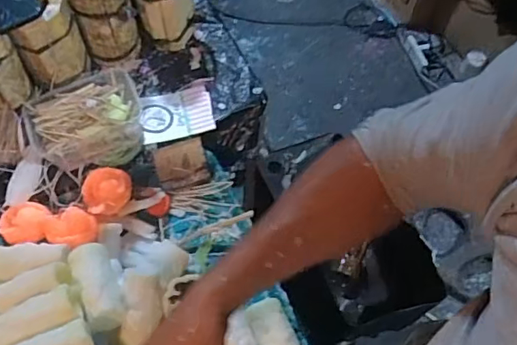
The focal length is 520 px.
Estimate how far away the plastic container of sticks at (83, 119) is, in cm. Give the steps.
Edges: (23, 117), (140, 117)
Physical size ≈ 17.9 cm
Apparent size = 140 − 23 = 117 px
Distance from the camera = focal length × physical size / apparent size = 520 × 17.9 / 117 = 79.6 cm
